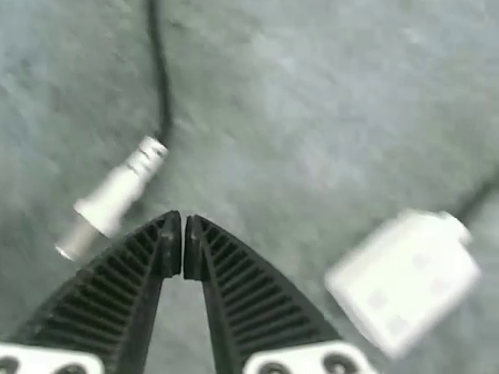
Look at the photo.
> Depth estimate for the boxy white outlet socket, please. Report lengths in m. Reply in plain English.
0.158 m from the camera.
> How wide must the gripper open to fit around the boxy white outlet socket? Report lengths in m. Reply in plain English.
Approximately 0.061 m.
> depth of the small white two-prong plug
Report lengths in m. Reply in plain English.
Looks like 0.168 m.
